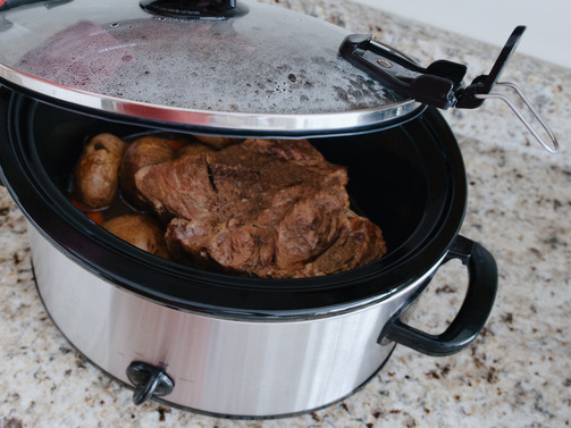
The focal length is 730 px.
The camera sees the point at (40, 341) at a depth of 576 mm.
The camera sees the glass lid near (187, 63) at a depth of 454 mm.
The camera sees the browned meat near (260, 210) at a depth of 560 mm.
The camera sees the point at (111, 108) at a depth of 430 mm.
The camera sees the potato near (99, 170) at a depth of 609 mm.
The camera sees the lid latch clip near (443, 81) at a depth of 437 mm.
